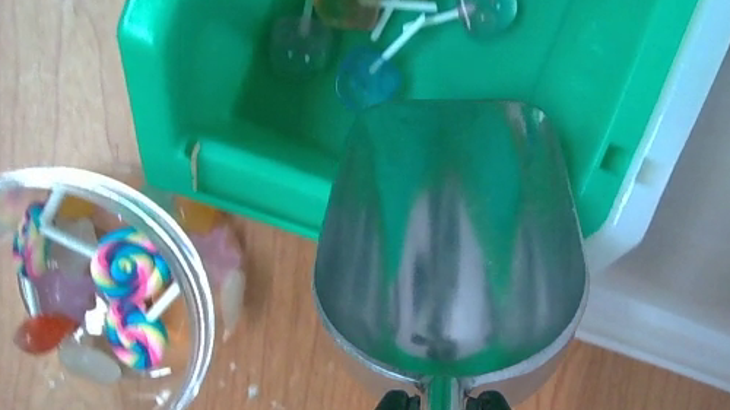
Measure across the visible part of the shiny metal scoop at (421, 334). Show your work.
Physical span ≈ 4.5 cm
Endpoints: (333, 334), (571, 334)
Span in the image = 571 − 333 = 238 px
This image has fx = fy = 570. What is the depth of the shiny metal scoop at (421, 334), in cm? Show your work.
Distance from the camera = focal length × physical span / span in the image = 570 × 4.5 / 238 = 10.8 cm
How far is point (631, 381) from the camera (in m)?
0.240
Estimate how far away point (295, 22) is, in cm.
19.3
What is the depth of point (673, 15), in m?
0.137
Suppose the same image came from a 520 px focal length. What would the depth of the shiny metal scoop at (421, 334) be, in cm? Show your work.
Distance from the camera = focal length × physical span / span in the image = 520 × 4.5 / 238 = 9.8 cm
